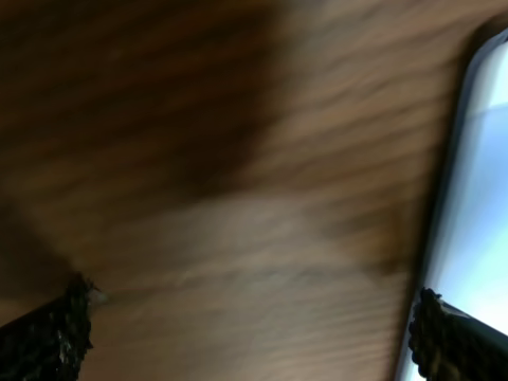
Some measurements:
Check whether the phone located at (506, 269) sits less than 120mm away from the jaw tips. yep
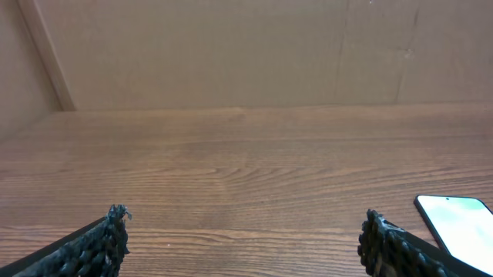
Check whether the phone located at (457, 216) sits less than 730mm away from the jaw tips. yep
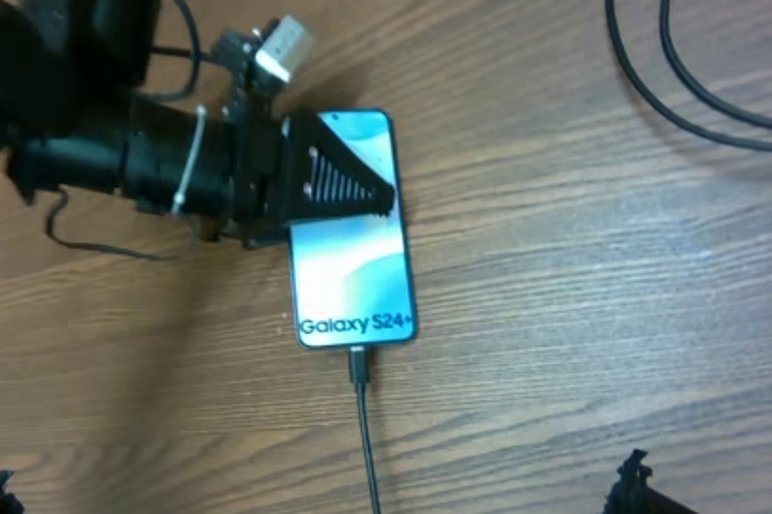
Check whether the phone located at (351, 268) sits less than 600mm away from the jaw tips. yep
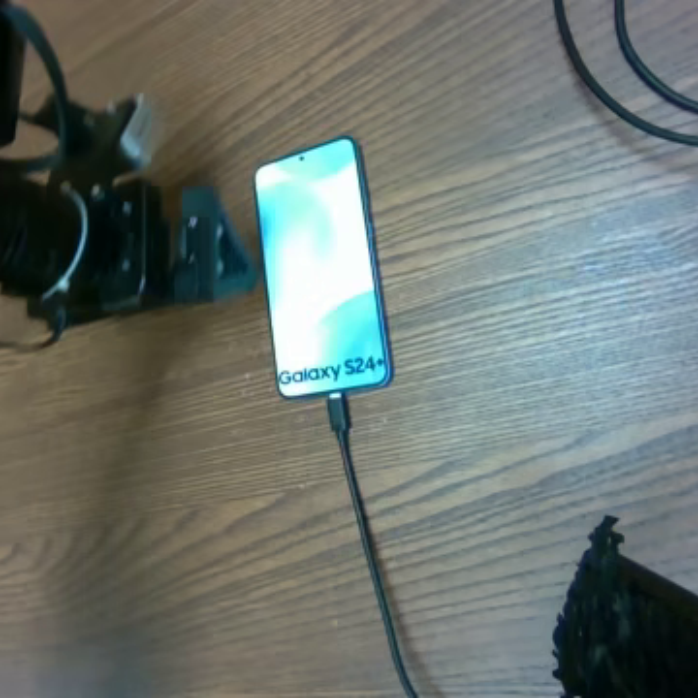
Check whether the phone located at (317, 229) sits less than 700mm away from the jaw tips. yep
